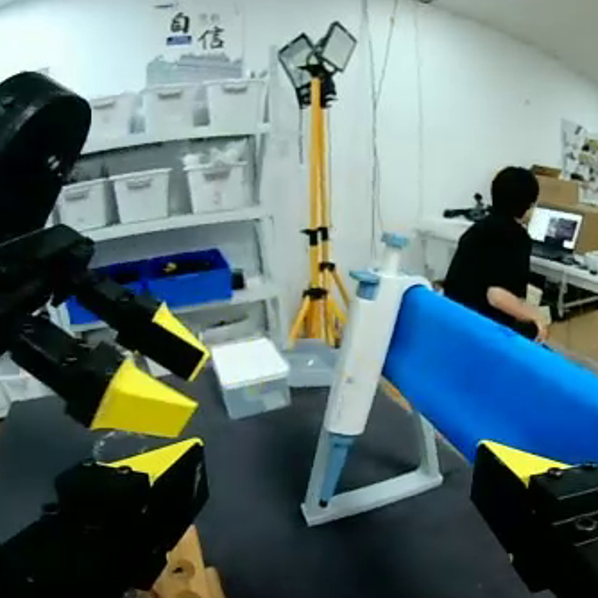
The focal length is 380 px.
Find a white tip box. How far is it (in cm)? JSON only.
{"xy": [253, 369], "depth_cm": 55.8}
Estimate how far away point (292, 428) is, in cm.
52.0
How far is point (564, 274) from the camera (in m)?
1.483
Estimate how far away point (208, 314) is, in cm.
212.7
